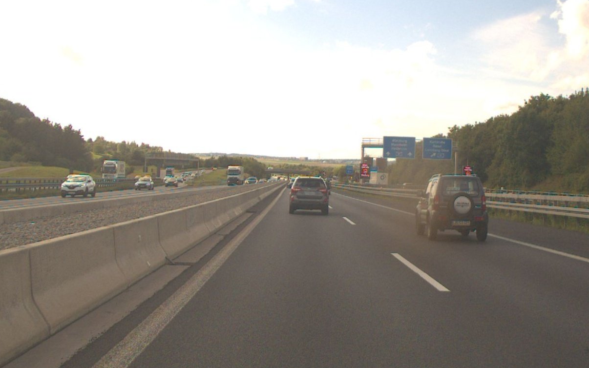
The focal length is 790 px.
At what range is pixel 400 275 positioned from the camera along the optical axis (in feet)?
43.0

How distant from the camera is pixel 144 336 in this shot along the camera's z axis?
7.89 m

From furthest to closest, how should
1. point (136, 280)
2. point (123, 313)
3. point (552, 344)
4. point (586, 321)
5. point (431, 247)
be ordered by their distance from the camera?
point (431, 247), point (136, 280), point (123, 313), point (586, 321), point (552, 344)

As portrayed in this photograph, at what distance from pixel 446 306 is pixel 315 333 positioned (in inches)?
97.4

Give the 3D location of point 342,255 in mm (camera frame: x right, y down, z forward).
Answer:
(1012, 1447, 16656)

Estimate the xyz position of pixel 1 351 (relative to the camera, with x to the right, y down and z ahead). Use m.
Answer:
(-2.41, 1.32, 6.62)

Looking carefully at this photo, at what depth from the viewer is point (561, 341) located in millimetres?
7687

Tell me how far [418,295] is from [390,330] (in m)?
2.43

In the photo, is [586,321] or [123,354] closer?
[123,354]

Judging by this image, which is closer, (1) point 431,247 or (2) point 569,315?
(2) point 569,315

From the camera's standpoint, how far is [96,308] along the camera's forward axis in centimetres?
943

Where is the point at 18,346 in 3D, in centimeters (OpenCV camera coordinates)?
(-238, 134, 693)

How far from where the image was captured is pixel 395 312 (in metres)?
9.34

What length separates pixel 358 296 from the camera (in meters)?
10.7

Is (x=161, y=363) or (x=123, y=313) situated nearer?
(x=161, y=363)

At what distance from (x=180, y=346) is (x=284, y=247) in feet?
36.8

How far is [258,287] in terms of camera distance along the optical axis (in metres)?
11.5

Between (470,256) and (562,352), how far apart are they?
9.72 meters

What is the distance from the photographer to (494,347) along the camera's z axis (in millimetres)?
7395

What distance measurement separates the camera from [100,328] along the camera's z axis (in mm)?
8446

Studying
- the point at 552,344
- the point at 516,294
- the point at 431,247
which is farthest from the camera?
the point at 431,247

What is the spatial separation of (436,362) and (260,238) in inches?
571

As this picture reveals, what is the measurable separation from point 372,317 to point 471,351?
1.93 m
